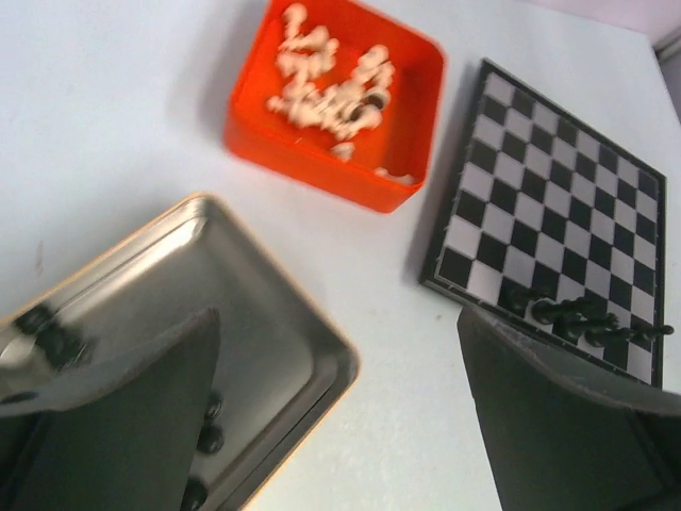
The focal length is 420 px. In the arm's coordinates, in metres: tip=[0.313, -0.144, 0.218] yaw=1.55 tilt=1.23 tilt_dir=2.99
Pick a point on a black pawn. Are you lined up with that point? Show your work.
Black pawn: at (547, 313)
Where the gripper would land, going straight down: (254, 356)
Offset right in the image ≈ 0.280 m
Offset up in the image ≈ 0.048 m
Image right, in the arm's axes = (cos(yaw), sin(yaw)) = (cos(1.55), sin(1.55)) = (0.021, 1.000)
Image up, in the arm's axes = (-sin(yaw), cos(yaw)) = (-1.000, 0.021)
Move = offset right × image right + offset up × image up = 0.280 × (0.021, 1.000) + 0.048 × (-1.000, 0.021) = (-0.042, 0.281) m
Goal = tip + move = (0.313, -0.144) + (-0.042, 0.281) = (0.271, 0.137) m
Length of the move = √((-0.042)² + 0.281²) = 0.284 m
Lined up (within 0.02 m)? 0.284 ≥ 0.02, so no
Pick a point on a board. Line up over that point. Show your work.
Board: at (549, 208)
Where the gripper would land, going straight down: (254, 356)
Offset right in the image ≈ 0.318 m
Offset up in the image ≈ 0.173 m
Image right, in the arm's axes = (cos(yaw), sin(yaw)) = (cos(1.55), sin(1.55)) = (0.021, 1.000)
Image up, in the arm's axes = (-sin(yaw), cos(yaw)) = (-1.000, 0.021)
Move = offset right × image right + offset up × image up = 0.318 × (0.021, 1.000) + 0.173 × (-1.000, 0.021) = (-0.166, 0.322) m
Goal = tip + move = (0.313, -0.144) + (-0.166, 0.322) = (0.147, 0.178) m
Length of the move = √((-0.166)² + 0.322²) = 0.362 m
Lined up before the move (within 0.02 m)? 0.362 ≥ 0.02, so no
